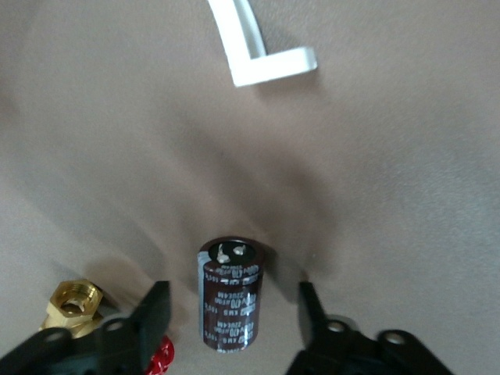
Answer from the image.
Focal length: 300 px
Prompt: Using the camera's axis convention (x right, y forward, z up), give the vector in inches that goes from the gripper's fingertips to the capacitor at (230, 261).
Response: 0.0, -1.2, 1.2

